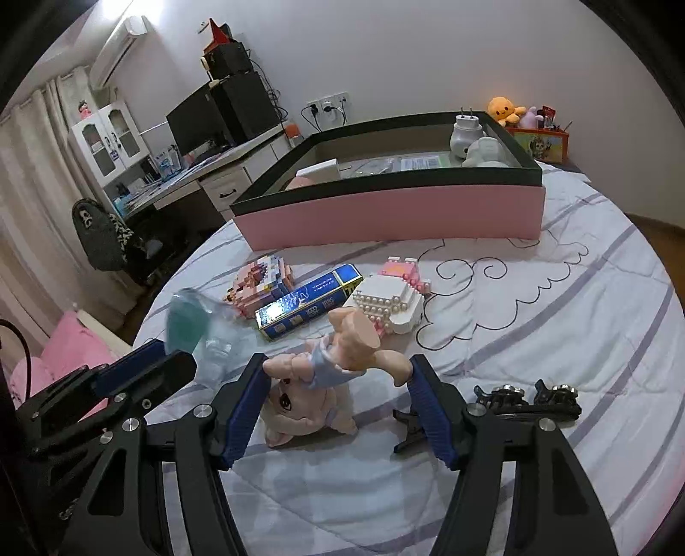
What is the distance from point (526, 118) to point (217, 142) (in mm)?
1669

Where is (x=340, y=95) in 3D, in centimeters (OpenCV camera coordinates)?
(1.8, -98.7, 104.6)

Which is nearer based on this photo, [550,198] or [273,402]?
[273,402]

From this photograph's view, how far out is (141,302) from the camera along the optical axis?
1841mm

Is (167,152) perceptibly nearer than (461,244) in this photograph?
No

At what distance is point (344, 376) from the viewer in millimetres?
94

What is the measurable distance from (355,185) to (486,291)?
116 mm

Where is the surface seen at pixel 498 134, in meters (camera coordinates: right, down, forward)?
(0.176, -0.172, 0.208)

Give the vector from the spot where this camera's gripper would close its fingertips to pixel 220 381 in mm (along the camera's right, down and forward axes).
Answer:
(-77, 21, 24)

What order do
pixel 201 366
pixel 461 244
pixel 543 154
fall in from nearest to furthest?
pixel 201 366 → pixel 461 244 → pixel 543 154

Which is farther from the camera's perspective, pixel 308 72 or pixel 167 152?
pixel 167 152

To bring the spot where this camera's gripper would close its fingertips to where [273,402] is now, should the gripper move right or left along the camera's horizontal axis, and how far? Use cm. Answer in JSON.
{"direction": "left", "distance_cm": 2.8}

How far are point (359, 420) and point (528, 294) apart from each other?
0.395 feet

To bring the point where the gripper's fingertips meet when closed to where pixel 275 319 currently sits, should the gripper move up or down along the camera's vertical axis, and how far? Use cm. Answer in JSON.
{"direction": "up", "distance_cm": 2.0}

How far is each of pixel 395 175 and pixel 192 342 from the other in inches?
6.65

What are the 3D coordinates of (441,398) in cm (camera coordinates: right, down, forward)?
(3.4, 3.5, 7.7)

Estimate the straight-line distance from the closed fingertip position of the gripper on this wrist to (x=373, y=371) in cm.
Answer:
1.9

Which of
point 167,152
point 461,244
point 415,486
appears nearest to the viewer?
point 415,486

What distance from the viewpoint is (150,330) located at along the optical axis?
22.8 cm

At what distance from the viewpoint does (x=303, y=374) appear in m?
0.098

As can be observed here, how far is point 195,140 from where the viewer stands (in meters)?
1.284

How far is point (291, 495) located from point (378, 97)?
140.0 cm

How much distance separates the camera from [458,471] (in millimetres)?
83

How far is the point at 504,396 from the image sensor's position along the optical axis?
0.090 metres

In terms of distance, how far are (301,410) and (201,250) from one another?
0.953 ft

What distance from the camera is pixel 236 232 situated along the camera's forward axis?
1.025 feet

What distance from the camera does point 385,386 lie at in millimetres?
124
